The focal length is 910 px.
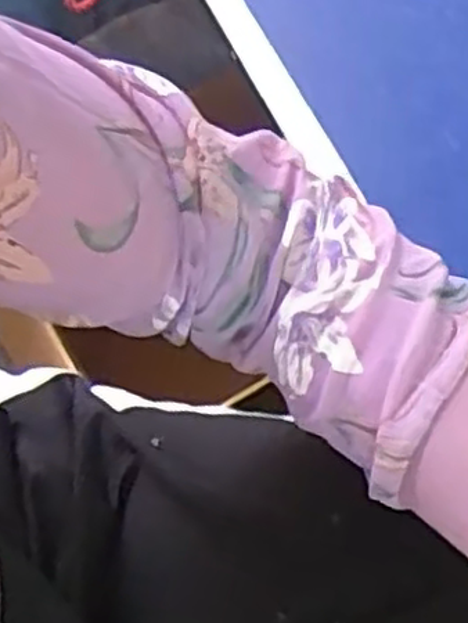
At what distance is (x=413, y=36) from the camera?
50.1 cm

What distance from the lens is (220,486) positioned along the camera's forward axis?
473 mm

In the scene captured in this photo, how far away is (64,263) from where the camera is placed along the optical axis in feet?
1.066

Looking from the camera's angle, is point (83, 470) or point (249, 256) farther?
point (83, 470)

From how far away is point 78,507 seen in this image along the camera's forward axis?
494 millimetres

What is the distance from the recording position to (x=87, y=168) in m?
0.316

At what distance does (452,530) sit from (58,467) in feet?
0.775

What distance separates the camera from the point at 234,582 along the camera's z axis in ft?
1.524

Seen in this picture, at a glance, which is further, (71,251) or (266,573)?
(266,573)

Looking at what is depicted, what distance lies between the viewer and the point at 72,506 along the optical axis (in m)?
0.494

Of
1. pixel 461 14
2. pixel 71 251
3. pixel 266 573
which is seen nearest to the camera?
pixel 71 251

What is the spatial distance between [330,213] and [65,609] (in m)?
0.243

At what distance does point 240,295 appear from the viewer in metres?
0.370

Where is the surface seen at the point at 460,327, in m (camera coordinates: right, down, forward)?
(0.088, 0.006, 0.349)

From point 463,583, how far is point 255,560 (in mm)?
101

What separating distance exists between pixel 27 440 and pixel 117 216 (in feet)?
0.739

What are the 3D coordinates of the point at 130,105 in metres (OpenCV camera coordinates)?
(-0.038, -0.077, 0.338)

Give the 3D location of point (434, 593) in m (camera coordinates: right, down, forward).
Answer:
(0.094, 0.130, 0.428)

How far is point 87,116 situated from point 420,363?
152mm

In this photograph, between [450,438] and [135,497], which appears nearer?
[450,438]

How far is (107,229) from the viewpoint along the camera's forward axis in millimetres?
325

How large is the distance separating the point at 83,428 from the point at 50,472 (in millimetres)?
28

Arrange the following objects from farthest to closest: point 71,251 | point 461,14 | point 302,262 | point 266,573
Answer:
point 461,14
point 266,573
point 302,262
point 71,251
